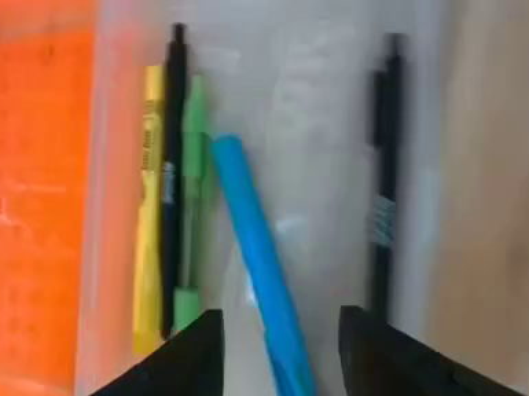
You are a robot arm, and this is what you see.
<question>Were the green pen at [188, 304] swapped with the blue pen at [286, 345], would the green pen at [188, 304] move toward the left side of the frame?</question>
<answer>No</answer>
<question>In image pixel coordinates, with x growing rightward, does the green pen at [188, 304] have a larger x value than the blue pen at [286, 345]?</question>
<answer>No</answer>
